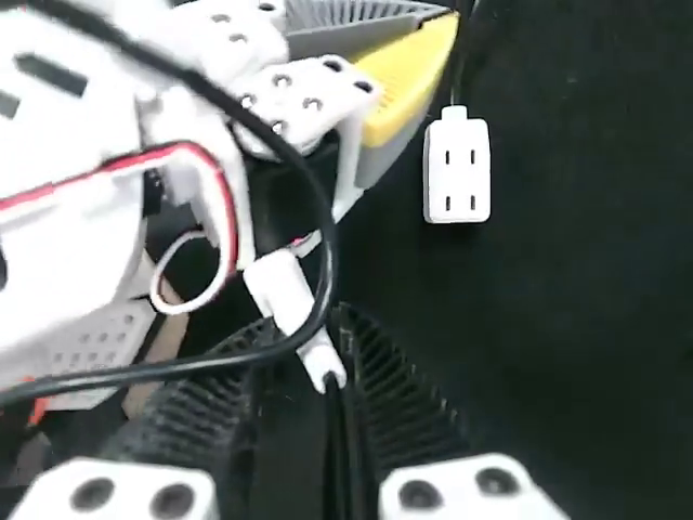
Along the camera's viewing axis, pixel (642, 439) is 258mm out.
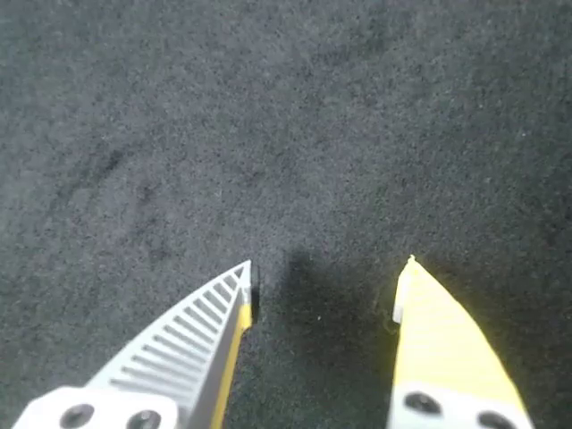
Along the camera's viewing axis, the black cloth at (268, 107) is 141mm out.
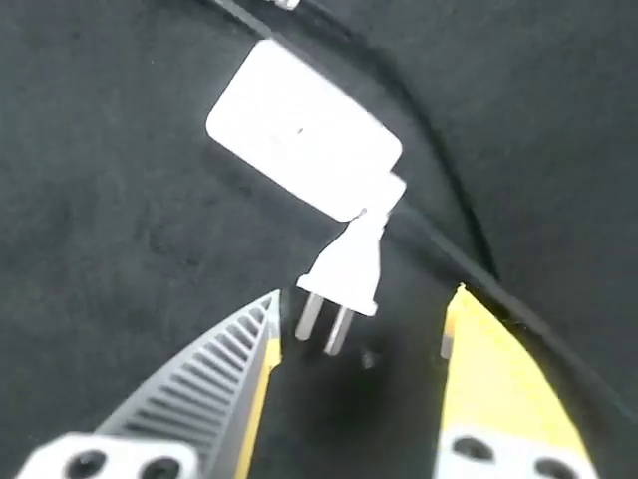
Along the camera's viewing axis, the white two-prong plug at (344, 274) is 134mm out.
